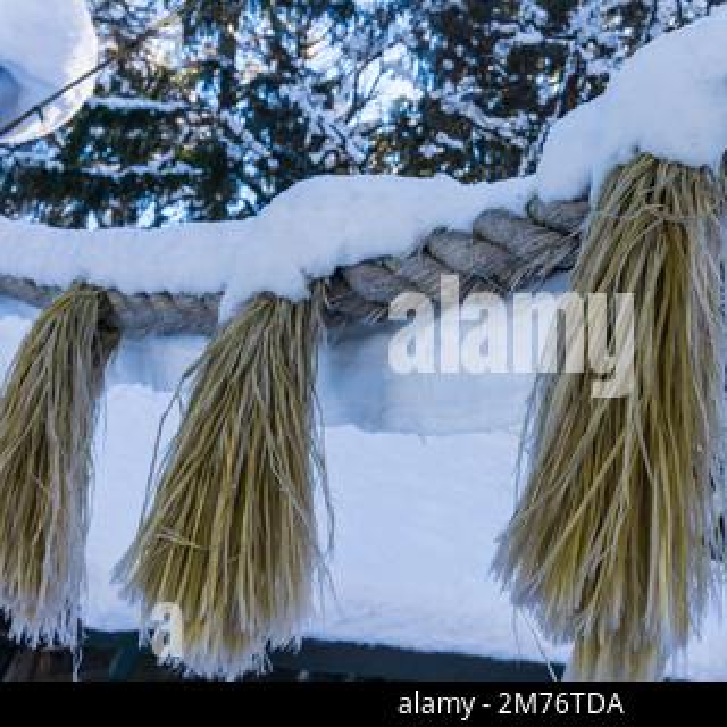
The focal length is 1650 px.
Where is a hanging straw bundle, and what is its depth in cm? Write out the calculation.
Position in the image: (641, 444)
Edge pixels: (596, 675), (678, 166)
Span in pixels = √((678 - 596)² + (675 - 166)²) = 516 px
Physical span ≈ 55.0 cm
Depth = focal length · physical span / span in pixels = 1650 · 55.0 / 516 = 175.9 cm
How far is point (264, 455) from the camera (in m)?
2.170
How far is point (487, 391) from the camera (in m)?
2.321
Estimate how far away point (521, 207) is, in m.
2.006
